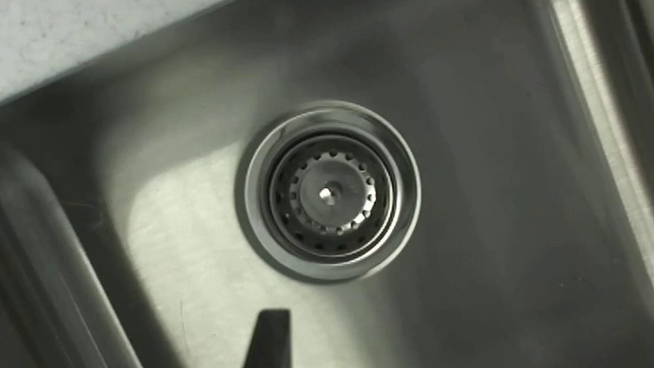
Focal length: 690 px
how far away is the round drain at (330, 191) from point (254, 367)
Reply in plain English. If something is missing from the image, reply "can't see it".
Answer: The distance separating point (254, 367) and the round drain at (330, 191) is roughly 34.8 cm.
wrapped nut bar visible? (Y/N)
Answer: N
